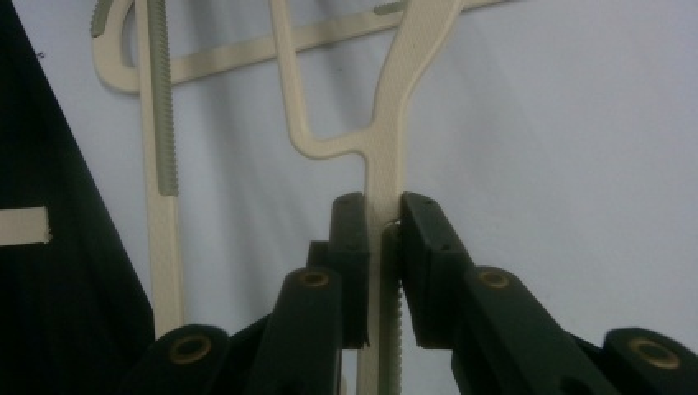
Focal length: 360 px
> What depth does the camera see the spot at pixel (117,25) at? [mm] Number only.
167
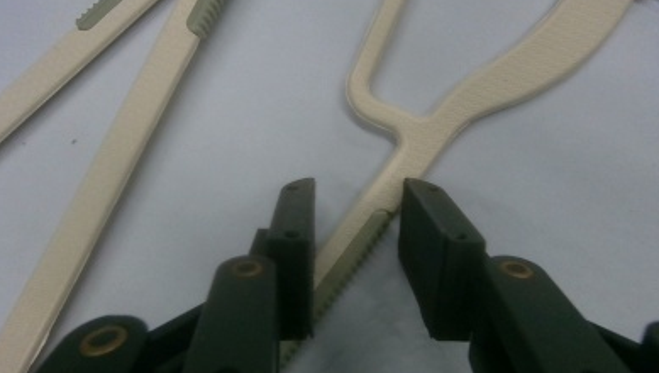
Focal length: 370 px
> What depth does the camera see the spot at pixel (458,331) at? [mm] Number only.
73
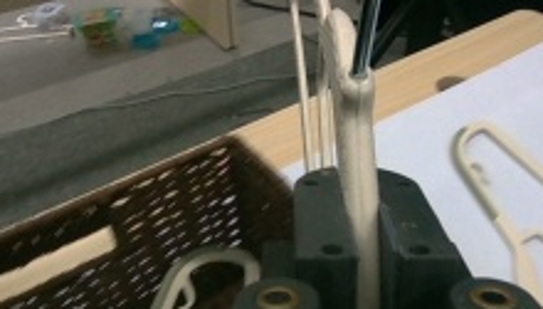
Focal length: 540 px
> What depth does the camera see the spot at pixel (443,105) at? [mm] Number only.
570
